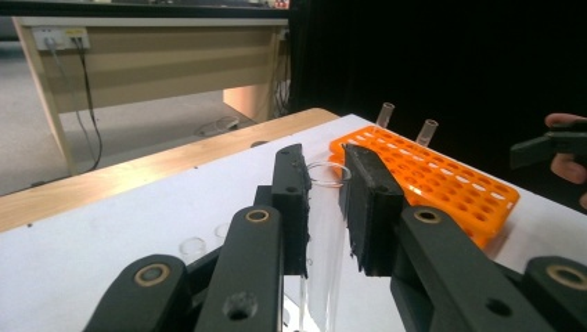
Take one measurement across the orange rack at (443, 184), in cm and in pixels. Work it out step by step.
Real size ≈ 24.3 cm
Edges: (351, 132), (504, 222)
Size in pixels = sqrt((504 - 351)^2 + (222 - 132)^2) = 178 px
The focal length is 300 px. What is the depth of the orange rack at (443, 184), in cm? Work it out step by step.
Depth = focal length * real size / size in pixels = 300 * 24.3 / 178 = 41.0 cm
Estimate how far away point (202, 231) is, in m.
0.34
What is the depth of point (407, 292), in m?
0.07
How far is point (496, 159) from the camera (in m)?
0.98
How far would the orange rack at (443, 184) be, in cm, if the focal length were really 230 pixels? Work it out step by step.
Depth = focal length * real size / size in pixels = 230 * 24.3 / 178 = 31.4 cm
